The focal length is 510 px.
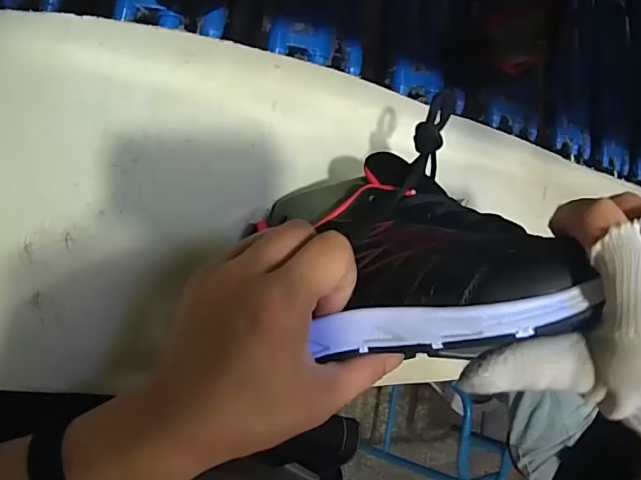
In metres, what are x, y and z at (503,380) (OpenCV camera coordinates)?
(0.073, 0.058, 0.191)

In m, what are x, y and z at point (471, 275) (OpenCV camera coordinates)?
(0.065, 0.016, 0.215)

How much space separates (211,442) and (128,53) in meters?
0.238

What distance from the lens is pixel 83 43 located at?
28.4 centimetres

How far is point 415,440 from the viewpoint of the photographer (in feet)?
5.120

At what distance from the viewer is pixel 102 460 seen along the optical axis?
0.204m

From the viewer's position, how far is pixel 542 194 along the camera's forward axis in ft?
1.714

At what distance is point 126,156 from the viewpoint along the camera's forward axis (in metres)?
0.307

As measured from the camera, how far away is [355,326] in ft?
0.799

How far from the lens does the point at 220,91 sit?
0.333 meters

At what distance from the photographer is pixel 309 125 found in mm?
370

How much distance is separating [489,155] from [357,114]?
0.156 m

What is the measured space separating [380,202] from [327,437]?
0.968 feet

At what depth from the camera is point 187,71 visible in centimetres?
32.1

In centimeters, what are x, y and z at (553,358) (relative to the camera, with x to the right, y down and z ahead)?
(9.5, 5.1, 19.2)
